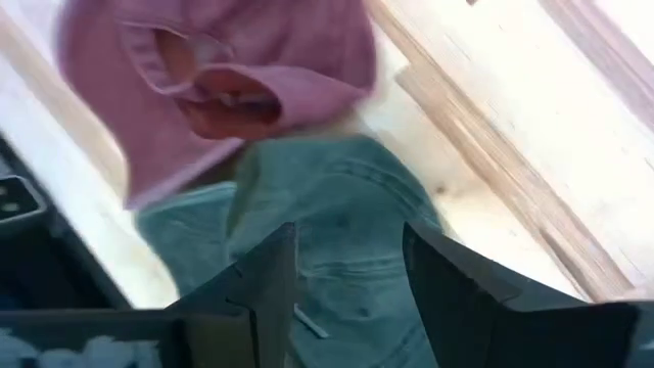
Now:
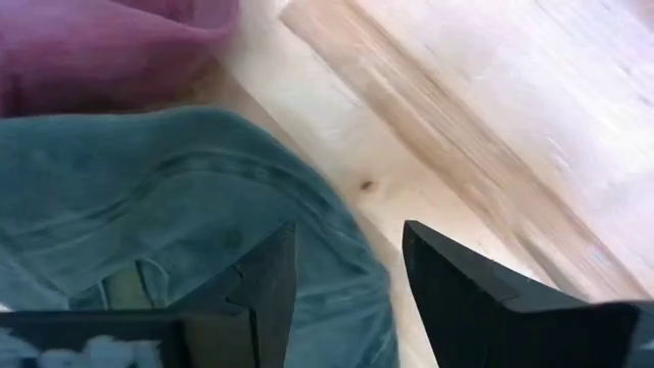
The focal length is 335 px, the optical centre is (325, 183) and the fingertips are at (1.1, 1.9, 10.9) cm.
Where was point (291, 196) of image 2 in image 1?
[394, 193]
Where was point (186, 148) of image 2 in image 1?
[337, 159]
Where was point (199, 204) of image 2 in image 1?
[330, 194]
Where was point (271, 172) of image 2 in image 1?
[384, 177]
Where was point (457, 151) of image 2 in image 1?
[503, 172]
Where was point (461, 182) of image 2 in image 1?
[504, 192]
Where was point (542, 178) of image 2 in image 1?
[558, 193]
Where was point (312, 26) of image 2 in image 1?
[416, 86]
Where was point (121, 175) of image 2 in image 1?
[295, 173]
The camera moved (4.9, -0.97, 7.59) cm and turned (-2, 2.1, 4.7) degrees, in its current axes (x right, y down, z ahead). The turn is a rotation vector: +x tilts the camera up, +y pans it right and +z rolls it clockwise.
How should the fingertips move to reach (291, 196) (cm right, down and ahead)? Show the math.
In image 1: (394, 193)
Lens distortion: small
With the camera's turn undone = (394, 193) rotated by (2, -2.1, -4.7) degrees = (381, 176)
Parallax in x = 381 - 291 = 90 px
Pixels from centre = 381 - 325 = 56 px
Depth = (focal length * move right - pixels from centre * move ahead) / parallax = (335 * 4.9 - 56 * 7.59) / 90 = (1641.5 - 425.04) / 90 = 1216.46 / 90 = 13.5 cm
Right of the camera = (x - centre x) * depth / focal length = (291 - 325) * 13.5 / 335 = -1.4 cm
Down from the camera = (y - centre y) * depth / focal length = (196 - 183) * 13.5 / 335 = 0.5 cm
From the fingertips = (right, down, depth) - fingertips = (-1.4, 0.5, 13.5) - (1.1, 1.9, 10.9) = (-2.5, -1.4, 2.6) cm
Would the fingertips close on that exact spot? no
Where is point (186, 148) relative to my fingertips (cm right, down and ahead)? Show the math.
In image 1: (337, 159)
Lens distortion: small
With the camera's turn undone = (337, 159) rotated by (2, -2.1, -4.7) degrees = (322, 147)
Parallax in x = 322 - 186 = 136 px
Pixels from centre = 322 - 325 = -3 px
Depth = (focal length * move right - pixels from centre * move ahead) / parallax = (335 * 4.9 - (-3) * 7.59) / 136 = (1641.5 - (-22.77)) / 136 = 1664.27 / 136 = 12.2 cm
Right of the camera = (x - centre x) * depth / focal length = (186 - 325) * 12.2 / 335 = -5.1 cm
Down from the camera = (y - centre y) * depth / focal length = (148 - 183) * 12.2 / 335 = -1.3 cm
From the fingertips = (right, down, depth) - fingertips = (-5.1, -1.3, 12.2) - (1.1, 1.9, 10.9) = (-6.2, -3.2, 1.3) cm
Would the fingertips close on that exact spot? no
